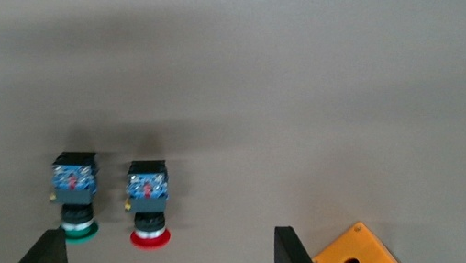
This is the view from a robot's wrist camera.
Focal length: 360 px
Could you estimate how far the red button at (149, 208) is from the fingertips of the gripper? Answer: Around 16.8 cm.
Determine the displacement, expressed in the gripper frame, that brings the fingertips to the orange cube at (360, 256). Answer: Right 17.3 cm; down 10.5 cm; forward 16.2 cm.
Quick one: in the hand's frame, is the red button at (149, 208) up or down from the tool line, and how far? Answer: Down 5.4 cm.
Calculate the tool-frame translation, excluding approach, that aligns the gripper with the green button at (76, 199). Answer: Left 9.5 cm; down 4.5 cm.
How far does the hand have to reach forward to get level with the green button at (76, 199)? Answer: Around 15.6 cm.
